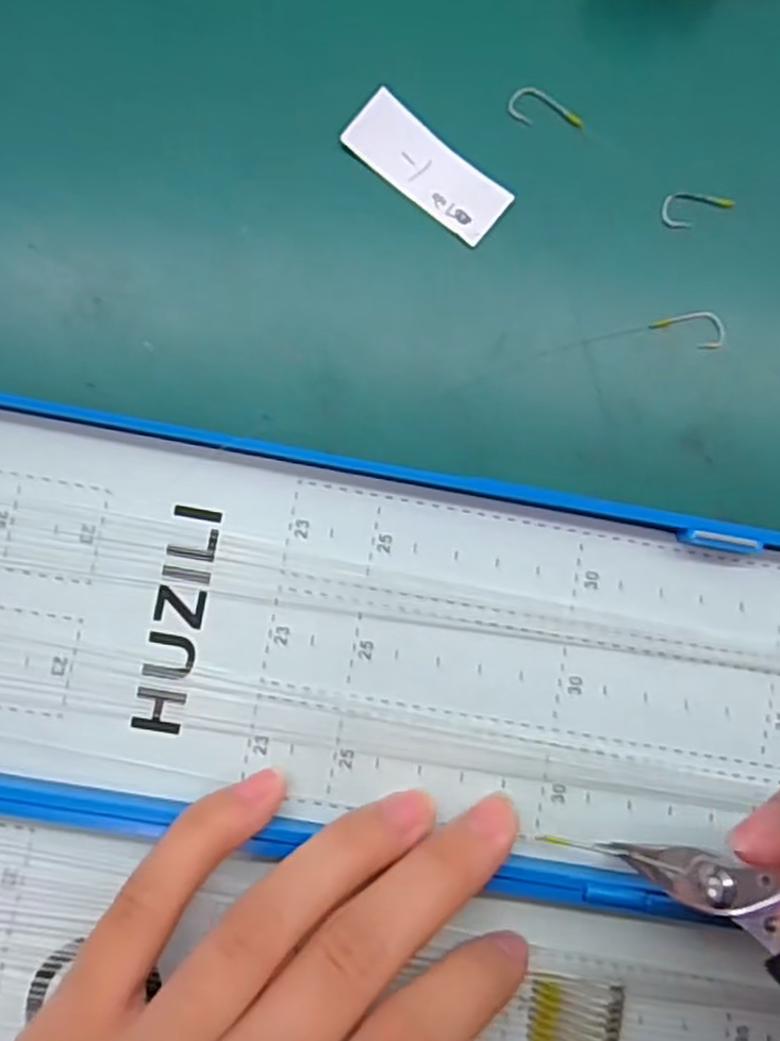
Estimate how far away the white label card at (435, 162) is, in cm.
20.5
